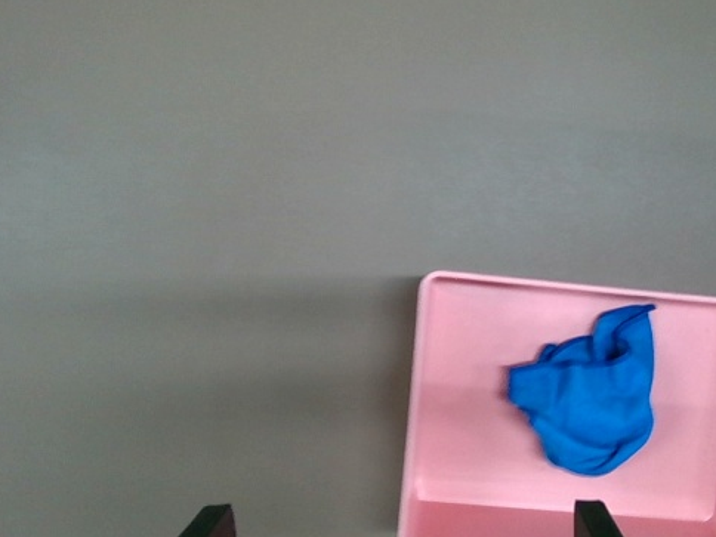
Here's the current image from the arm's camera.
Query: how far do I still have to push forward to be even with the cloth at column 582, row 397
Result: 13.1 in.
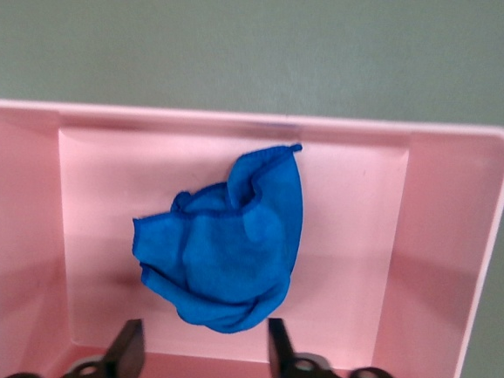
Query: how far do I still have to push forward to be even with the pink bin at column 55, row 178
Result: 5.5 in.
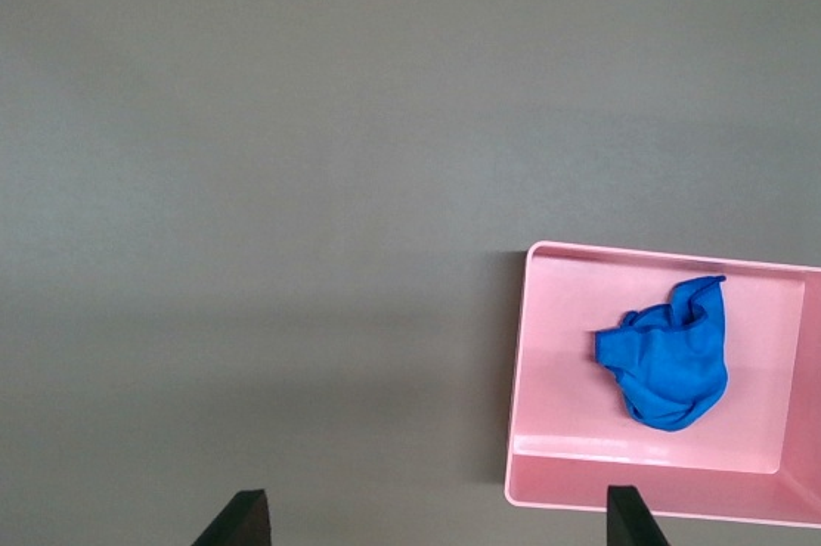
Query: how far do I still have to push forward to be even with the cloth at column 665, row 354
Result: 15.6 in.
